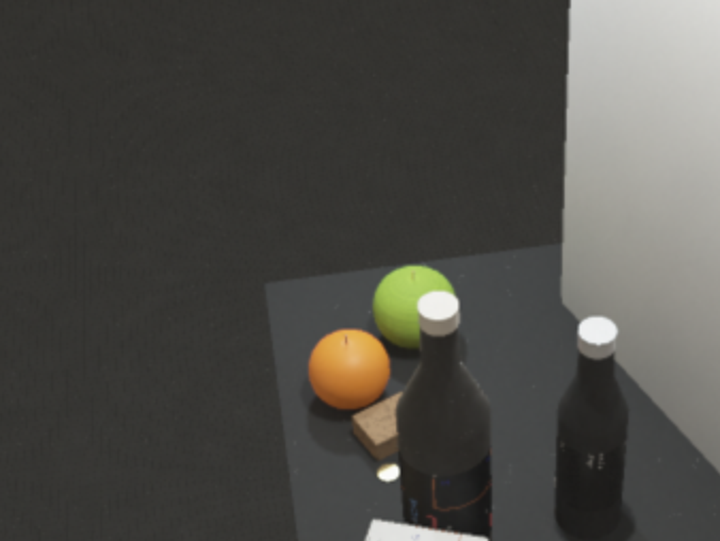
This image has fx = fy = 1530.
Query: Estimate depth: the bottle at column 444, row 433. Report lengths in m.
Result: about 1.18 m
Query: Of pixel column 194, row 422 and pixel column 657, row 467, is the latter farther from the camera?
Result: no
Query: What distance is pixel column 533, row 461 from the camera at (m)?
Result: about 1.41 m
Query: What is the distance between pixel column 580, row 444 and the bottle at column 444, row 433, measured point to point (m)?
Result: about 0.14 m
Query: Give the depth of pixel column 695, row 422 relative to the camera. Report lengths in m.
Result: about 1.39 m
Query: What's the camera depth reading for pixel column 712, row 435 (m)?
Result: about 1.37 m
Query: How far is pixel column 580, row 444 from me, looking through this camera (m)?
Result: about 1.26 m
